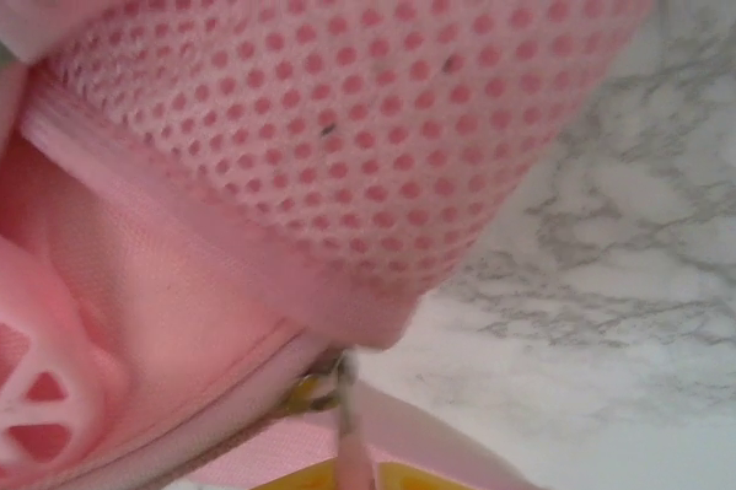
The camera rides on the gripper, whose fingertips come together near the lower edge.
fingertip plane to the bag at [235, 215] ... 0.5 in.
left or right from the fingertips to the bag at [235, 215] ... Left.
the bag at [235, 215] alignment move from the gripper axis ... Left 0.9 in, up 1.9 in.
